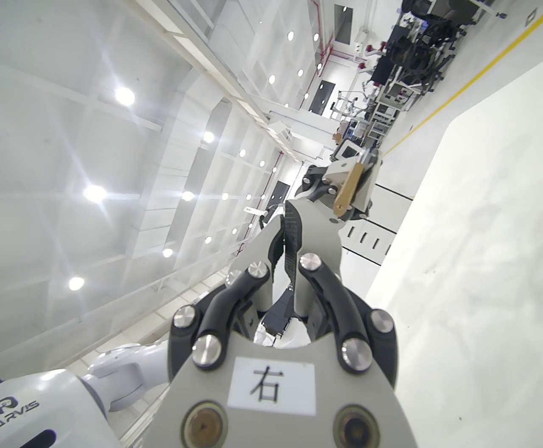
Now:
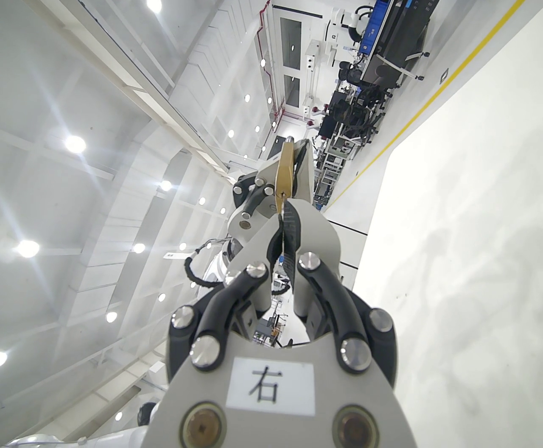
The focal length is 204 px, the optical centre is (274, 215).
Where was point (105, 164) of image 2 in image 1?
[153, 115]
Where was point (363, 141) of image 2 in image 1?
[424, 89]
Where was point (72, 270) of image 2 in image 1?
[132, 213]
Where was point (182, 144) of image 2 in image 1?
[222, 92]
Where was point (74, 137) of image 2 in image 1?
[122, 88]
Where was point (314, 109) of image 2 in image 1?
[369, 48]
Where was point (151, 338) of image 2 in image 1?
[200, 273]
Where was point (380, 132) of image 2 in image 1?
[446, 79]
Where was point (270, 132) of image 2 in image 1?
[314, 76]
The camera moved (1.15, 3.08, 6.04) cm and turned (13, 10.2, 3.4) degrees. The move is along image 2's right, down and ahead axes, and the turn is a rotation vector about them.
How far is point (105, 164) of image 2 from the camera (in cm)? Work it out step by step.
In image 1: (153, 115)
Lens distortion: too large to triangulate
Depth ≈ 299.2 cm
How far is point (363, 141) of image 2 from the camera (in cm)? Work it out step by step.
In image 1: (424, 89)
Lens distortion: too large to triangulate
Depth ≈ 437.2 cm
